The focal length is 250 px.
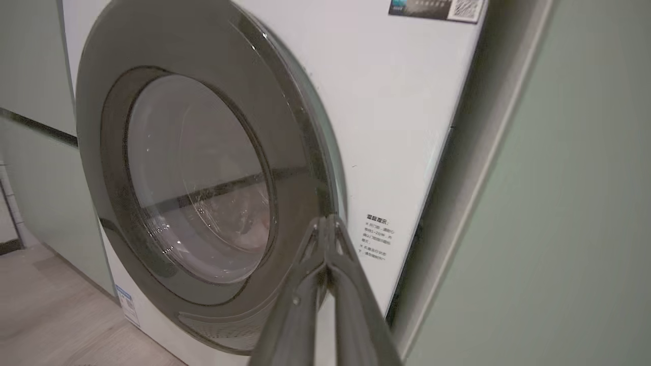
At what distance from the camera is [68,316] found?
0.63 meters

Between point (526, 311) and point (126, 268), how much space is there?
0.59m

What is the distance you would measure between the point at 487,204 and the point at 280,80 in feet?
0.68

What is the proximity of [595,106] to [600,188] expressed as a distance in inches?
2.32

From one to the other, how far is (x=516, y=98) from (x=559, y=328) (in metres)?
0.20

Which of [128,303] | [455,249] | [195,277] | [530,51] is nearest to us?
[530,51]

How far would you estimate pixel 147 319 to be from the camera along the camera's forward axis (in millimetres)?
528

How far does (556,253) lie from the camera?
7.52 inches

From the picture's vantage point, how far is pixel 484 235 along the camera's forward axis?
20.9 centimetres

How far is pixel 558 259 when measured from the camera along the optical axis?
0.19 m

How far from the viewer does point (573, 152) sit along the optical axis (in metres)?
0.17

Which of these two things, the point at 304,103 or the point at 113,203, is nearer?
the point at 304,103

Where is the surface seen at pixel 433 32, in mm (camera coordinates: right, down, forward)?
(80, -112, 180)

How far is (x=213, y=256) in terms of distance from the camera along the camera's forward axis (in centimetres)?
38.9

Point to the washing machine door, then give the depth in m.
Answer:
[193,177], 0.369 m

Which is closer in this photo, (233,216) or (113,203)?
(233,216)

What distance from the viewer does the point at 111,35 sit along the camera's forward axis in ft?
0.98

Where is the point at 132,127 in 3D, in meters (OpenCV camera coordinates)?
(-0.292, -0.085, 0.368)
